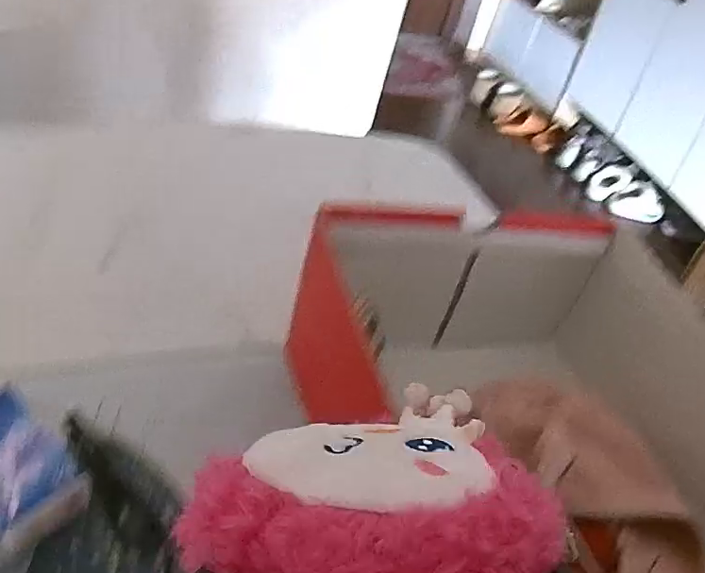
<question>Say the depth of the spot at (561, 176). A rough figure will do. Spell it out.</question>
<answer>two hundred fifty-two centimetres</answer>
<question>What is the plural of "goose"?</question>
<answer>Geese</answer>
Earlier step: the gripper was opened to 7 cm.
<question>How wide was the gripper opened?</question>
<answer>7 cm</answer>
<question>camera to the spot at (478, 34) distance pls
A rough figure will do. Spell it out.</question>
<answer>three hundred nine centimetres</answer>
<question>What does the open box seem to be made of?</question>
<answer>It seems to be made of cardboard.</answer>
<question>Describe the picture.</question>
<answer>A pink plush toy with a winking face is in front of an open red box holding a brownish-pink cloth, with a row of shoes on the floor behind.</answer>
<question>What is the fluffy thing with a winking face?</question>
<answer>It is a plush toy with a small crown on its head.</answer>
<question>Along the viewing direction, how far away is the blue-and-white packet near (9, 465)? A rough figure will do. Spell it out.</question>
<answer>thirty centimetres</answer>
